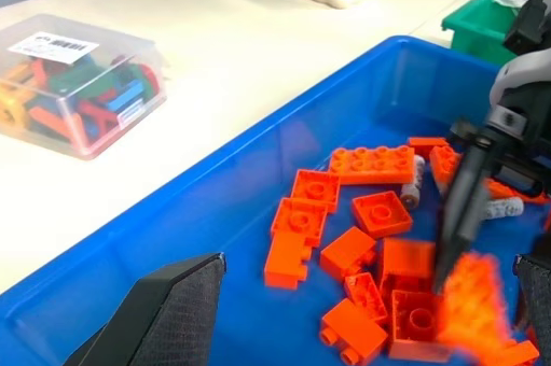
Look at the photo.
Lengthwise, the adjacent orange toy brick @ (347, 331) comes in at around thirty-one millimetres.
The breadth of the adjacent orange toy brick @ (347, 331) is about twenty millimetres.
